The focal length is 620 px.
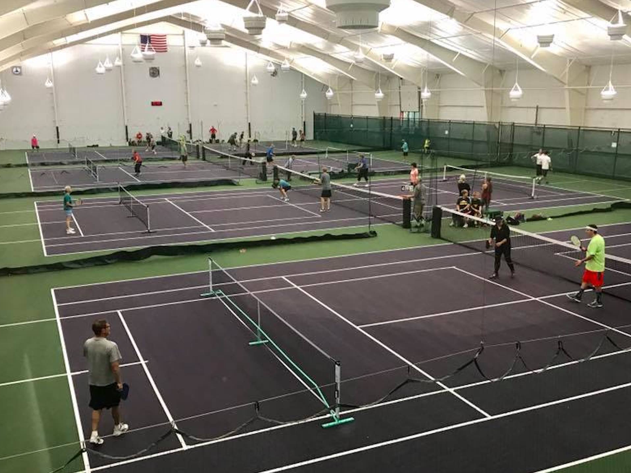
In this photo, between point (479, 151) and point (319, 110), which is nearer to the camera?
point (479, 151)

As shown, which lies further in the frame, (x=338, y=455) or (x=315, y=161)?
(x=315, y=161)

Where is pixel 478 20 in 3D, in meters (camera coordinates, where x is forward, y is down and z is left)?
(30.89, -10.81, -8.13)

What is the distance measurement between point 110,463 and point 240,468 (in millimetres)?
1745

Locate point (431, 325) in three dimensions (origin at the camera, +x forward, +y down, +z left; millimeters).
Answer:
(12967, 1867, -2441)

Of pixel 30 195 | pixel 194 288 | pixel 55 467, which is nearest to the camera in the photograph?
pixel 55 467

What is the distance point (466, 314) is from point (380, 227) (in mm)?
9618

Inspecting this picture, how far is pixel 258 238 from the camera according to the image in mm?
21392

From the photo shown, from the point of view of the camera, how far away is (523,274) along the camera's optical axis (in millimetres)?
16637

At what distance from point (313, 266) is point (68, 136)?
153 feet

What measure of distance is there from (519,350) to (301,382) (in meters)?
4.16

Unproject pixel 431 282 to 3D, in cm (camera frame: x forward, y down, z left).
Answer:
(1598, 120, -301)

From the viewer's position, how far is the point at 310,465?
8.03 meters

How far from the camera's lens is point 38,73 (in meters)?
54.7

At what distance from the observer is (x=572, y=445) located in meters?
8.40

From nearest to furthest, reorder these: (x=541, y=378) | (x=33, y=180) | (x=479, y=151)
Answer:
(x=541, y=378)
(x=33, y=180)
(x=479, y=151)

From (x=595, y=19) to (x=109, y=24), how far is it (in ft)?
93.0

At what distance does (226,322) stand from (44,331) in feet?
12.5

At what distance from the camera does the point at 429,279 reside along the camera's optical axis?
53.4ft

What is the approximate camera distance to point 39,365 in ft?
37.1

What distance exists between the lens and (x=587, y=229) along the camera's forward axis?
45.4 ft

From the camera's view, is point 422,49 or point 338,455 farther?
point 422,49

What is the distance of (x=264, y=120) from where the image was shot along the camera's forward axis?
64.4 metres
